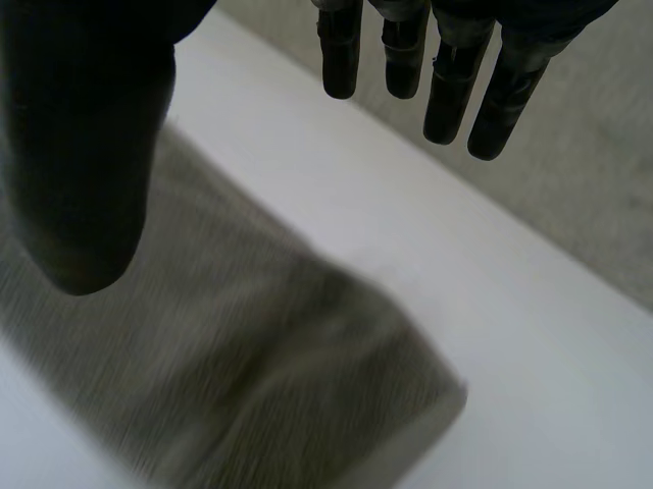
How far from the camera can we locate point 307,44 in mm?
728

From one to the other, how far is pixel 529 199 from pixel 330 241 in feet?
1.199

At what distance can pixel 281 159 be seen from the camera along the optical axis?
0.468 metres

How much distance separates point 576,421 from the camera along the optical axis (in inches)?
12.81

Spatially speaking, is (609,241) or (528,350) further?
(609,241)

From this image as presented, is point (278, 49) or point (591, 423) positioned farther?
point (278, 49)

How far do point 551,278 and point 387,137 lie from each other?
31.6 cm

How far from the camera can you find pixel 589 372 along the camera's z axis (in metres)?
0.384

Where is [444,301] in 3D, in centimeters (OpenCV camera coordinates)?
(11.3, 5.6, 37.6)

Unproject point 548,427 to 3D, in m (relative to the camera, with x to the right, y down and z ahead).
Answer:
(0.175, 0.145, 0.309)

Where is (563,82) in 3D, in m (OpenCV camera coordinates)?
(0.315, -0.209, 0.521)

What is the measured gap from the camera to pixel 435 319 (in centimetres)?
35.6

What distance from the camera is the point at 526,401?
0.319m

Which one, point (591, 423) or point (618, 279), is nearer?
point (591, 423)

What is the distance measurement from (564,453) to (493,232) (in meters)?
0.289

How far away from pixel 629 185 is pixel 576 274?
0.130 meters

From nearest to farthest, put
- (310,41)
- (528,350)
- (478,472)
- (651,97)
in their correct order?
(478,472)
(528,350)
(651,97)
(310,41)

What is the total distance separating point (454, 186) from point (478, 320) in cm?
27.4

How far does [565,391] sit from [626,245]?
0.299m

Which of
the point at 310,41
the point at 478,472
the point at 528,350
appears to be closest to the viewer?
the point at 478,472

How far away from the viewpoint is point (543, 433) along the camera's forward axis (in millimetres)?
303

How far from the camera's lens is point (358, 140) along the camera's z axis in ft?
1.941

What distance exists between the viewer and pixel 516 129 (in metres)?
0.571
